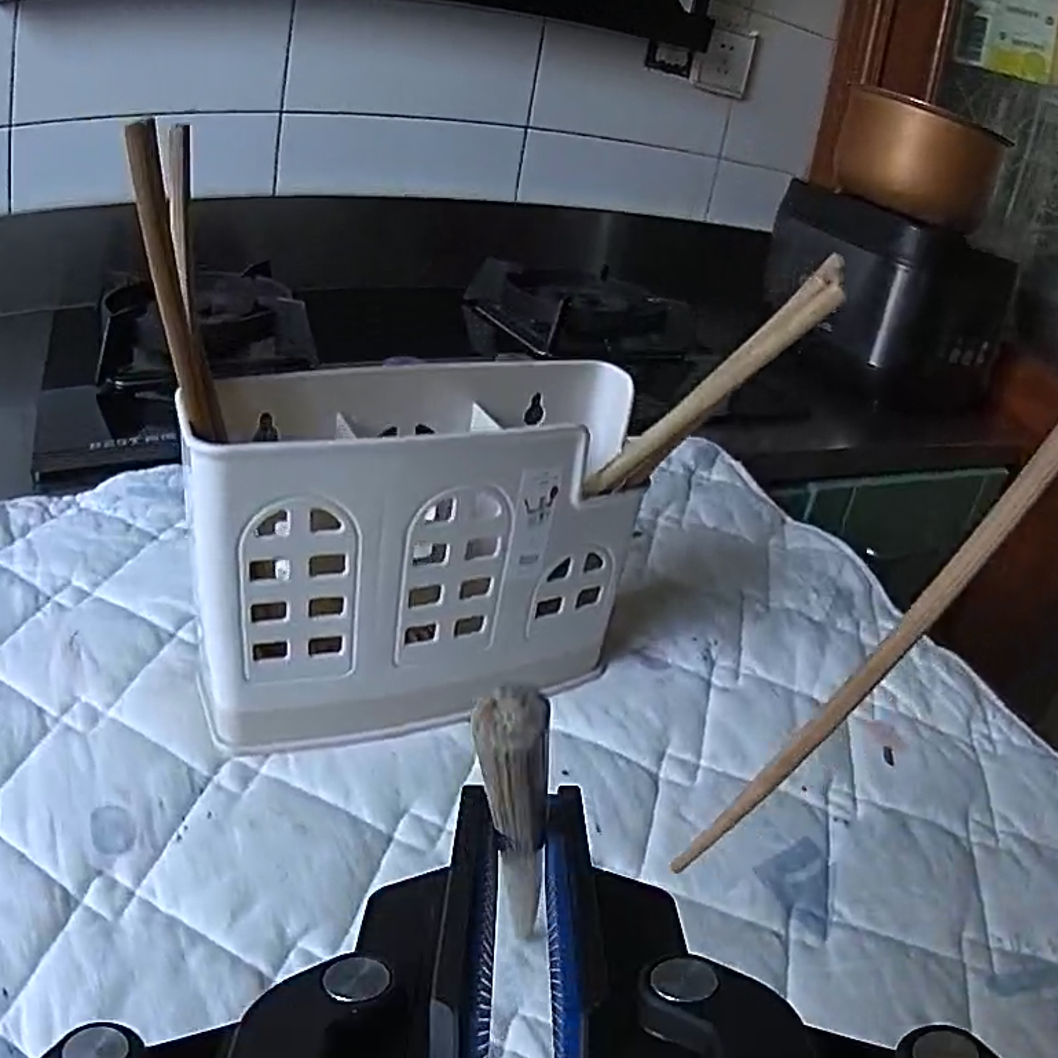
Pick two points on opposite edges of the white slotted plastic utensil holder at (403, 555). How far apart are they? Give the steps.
True size ≈ 15.5 cm
Edge pixels: (403, 365), (431, 723)
Apparent size = √((431 − 403)² + (723 − 365)²) = 359 px
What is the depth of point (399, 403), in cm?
34.6
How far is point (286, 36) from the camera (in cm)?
80.7
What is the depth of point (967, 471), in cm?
93.9
